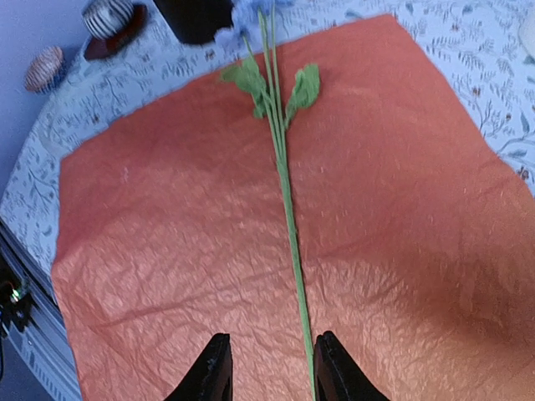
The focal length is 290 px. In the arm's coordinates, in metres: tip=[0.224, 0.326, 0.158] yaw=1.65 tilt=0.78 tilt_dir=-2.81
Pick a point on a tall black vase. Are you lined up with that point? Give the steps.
Tall black vase: pixel (194, 20)
Going straight down, the gripper lands at: (313, 309)
Offset right in the picture ≈ -0.124 m
Offset up in the picture ≈ 0.346 m
Picture right, in the arm's axes = (cos(yaw), sin(yaw)) = (cos(1.65), sin(1.65)) = (-0.079, 0.997)
Picture up, in the arm's axes = (-sin(yaw), cos(yaw)) = (-0.997, -0.079)
Move = offset right × picture right + offset up × picture up = -0.124 × (-0.079, 0.997) + 0.346 × (-0.997, -0.079) = (-0.335, -0.151) m
Goal = tip + move = (0.224, 0.326) + (-0.335, -0.151) = (-0.111, 0.175) m
Length of the move = √((-0.335)² + (-0.151)²) = 0.367 m
Lined up (within 0.02 m)? 0.367 ≥ 0.02, so no
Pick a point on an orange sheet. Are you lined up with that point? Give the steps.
Orange sheet: pixel (416, 221)
Going straight down, the gripper lands at: (313, 309)
Offset right in the picture ≈ 0.096 m
Offset up in the picture ≈ 0.069 m
Picture right, in the arm's axes = (cos(yaw), sin(yaw)) = (cos(1.65), sin(1.65)) = (-0.079, 0.997)
Picture up, in the arm's axes = (-sin(yaw), cos(yaw)) = (-0.997, -0.079)
Move = offset right × picture right + offset up × picture up = 0.096 × (-0.079, 0.997) + 0.069 × (-0.997, -0.079) = (-0.076, 0.090) m
Goal = tip + move = (0.224, 0.326) + (-0.076, 0.090) = (0.148, 0.416) m
Length of the move = √((-0.076)² + 0.090²) = 0.118 m
Lined up (within 0.02 m)? 0.118 ≥ 0.02, so no
